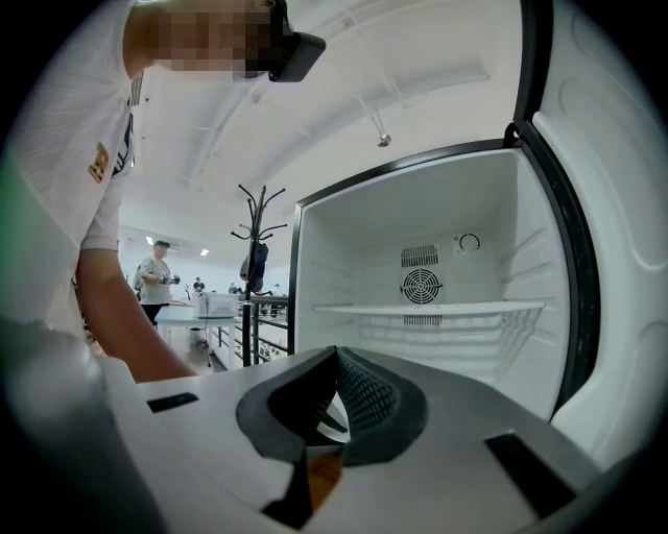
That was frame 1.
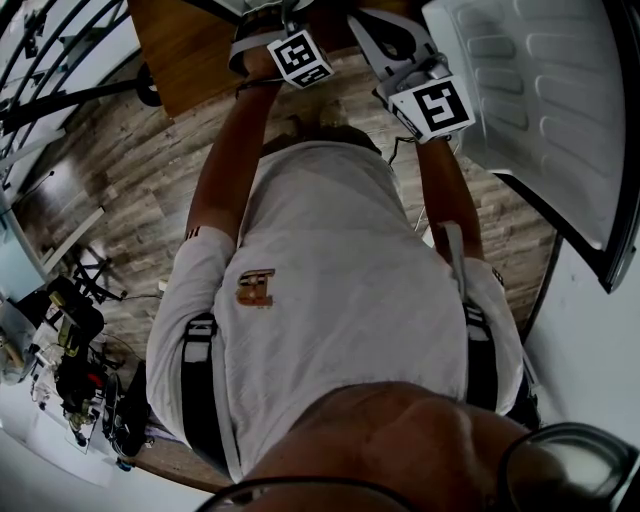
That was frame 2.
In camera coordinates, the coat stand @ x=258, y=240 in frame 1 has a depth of 1058 millimetres.
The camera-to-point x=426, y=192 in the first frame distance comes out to 245 millimetres.
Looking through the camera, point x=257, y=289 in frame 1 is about 1033 millimetres away.
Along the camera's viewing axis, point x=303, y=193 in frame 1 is 4191 millimetres out.
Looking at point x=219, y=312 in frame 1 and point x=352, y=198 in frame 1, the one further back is point x=219, y=312 in frame 1.
